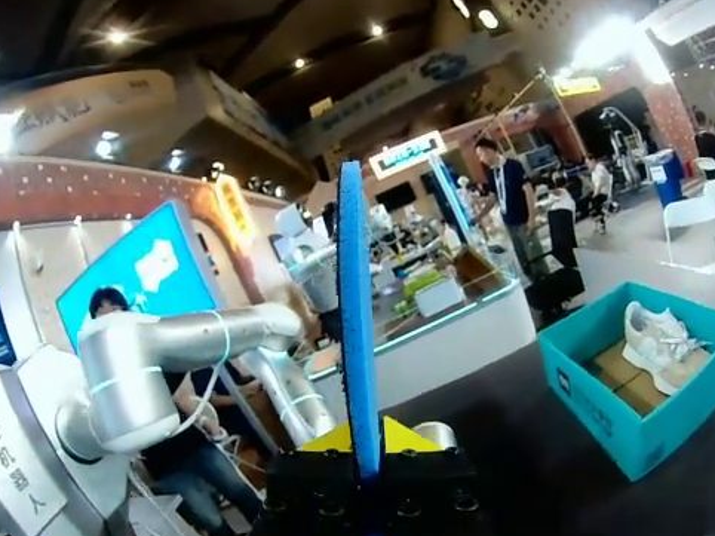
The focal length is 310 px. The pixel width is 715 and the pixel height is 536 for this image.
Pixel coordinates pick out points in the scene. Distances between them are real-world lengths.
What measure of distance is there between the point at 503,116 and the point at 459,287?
5980 mm

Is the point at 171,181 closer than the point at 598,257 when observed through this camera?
No

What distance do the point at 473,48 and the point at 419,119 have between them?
2180mm

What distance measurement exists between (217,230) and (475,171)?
16.781ft

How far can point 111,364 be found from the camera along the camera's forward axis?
0.299 m

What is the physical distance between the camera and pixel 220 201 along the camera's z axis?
487.5cm

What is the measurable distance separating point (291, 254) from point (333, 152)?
560.0cm

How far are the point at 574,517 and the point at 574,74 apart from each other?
6.758 m

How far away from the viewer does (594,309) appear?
1.829 ft

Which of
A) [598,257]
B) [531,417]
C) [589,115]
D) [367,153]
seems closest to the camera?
[531,417]

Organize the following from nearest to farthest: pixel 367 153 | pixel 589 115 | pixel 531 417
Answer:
pixel 531 417, pixel 589 115, pixel 367 153

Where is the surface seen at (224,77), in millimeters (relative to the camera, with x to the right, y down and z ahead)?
(-2543, -3708, 4802)

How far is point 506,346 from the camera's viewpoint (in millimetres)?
1280

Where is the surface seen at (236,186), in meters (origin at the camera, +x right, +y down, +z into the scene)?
(-2.182, -1.517, 5.249)

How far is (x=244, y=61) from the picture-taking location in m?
4.626

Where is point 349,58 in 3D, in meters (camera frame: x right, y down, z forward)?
(-0.222, -4.467, 5.556)

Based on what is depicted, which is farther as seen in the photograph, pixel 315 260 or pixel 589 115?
pixel 589 115

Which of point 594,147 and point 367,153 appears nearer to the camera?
point 594,147

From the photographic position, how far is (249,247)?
202.02 inches

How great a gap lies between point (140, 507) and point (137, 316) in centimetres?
107.6

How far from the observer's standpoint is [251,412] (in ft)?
4.758

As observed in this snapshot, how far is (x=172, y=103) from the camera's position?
152.02 inches

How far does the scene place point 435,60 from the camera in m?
5.467
